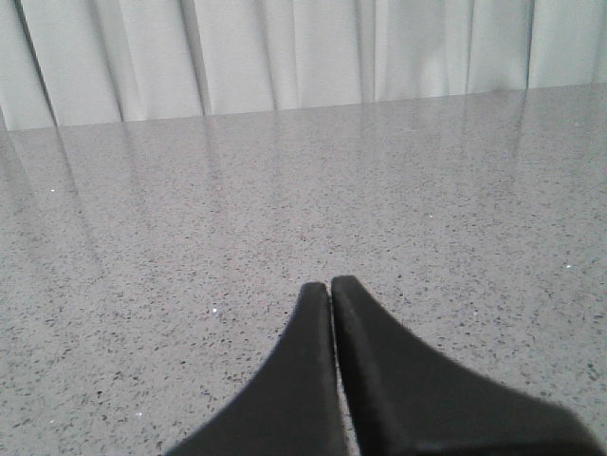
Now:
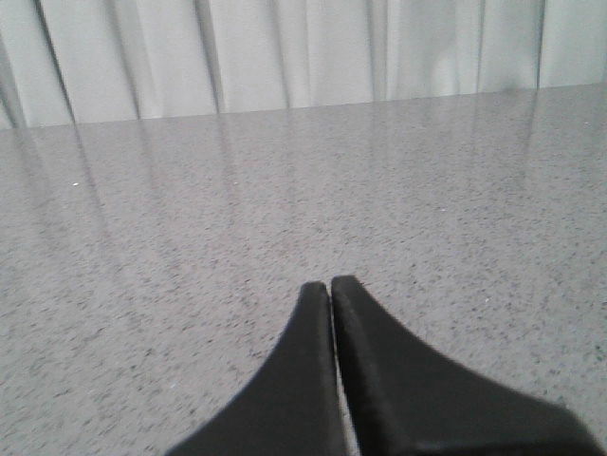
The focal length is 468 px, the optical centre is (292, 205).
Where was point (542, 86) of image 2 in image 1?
[532, 87]
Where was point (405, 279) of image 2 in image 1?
[390, 292]
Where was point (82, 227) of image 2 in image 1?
[57, 237]
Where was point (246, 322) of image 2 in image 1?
[222, 341]
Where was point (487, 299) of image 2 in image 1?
[475, 313]
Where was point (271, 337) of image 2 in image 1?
[248, 358]
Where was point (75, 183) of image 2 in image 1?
[52, 190]
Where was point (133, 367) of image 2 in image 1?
[100, 391]
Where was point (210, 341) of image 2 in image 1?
[182, 363]
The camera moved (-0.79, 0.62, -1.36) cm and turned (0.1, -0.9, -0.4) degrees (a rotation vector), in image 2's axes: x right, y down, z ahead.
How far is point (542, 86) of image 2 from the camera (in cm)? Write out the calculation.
In image 1: (532, 87)
Lens distortion: small
Without the rotation = (532, 87) rotated by (-0.1, 0.9, 0.4) degrees = (542, 89)
Shift in y = 89 - 86 = 3 px, too small to triangulate
Depth ≈ 71.8 cm
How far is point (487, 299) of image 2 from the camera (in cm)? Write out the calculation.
In image 1: (475, 313)
Lens distortion: small
Without the rotation = (475, 313) rotated by (-0.1, 0.9, 0.4) degrees = (483, 316)
Shift in y = 316 - 299 = 17 px
Pixels from centre = 316 - 205 = 111 px
Depth = (focal length × move down - pixels from centre × move ahead) / shift = (468 × 0.62 - 111 × (-1.36)) / 17 = (290.16 - (-150.96)) / 17 = 441.12 / 17 = 25.9 cm
